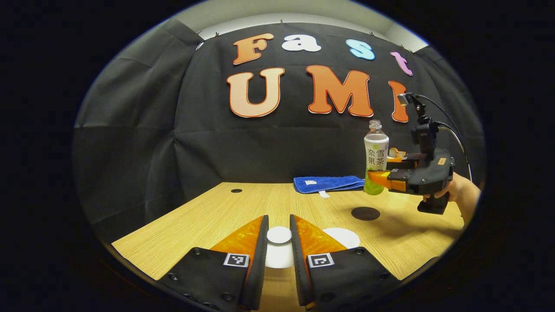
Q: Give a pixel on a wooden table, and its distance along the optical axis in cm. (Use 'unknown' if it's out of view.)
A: (208, 216), 35.4 cm
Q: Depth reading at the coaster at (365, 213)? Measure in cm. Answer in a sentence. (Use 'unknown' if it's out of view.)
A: That's 34.4 cm.
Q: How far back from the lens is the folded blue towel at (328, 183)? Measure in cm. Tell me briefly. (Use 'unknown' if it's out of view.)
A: Maybe 62.5 cm.
